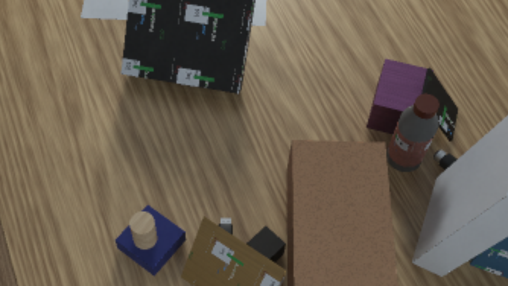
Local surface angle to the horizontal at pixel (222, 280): 60 degrees
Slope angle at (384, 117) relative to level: 90 degrees
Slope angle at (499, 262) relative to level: 90 degrees
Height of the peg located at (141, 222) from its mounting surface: 0.047 m
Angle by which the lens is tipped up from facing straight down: 32 degrees
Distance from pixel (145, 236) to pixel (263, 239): 0.153 m
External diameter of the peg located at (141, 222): 0.031 m
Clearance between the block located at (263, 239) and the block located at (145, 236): 0.082 m
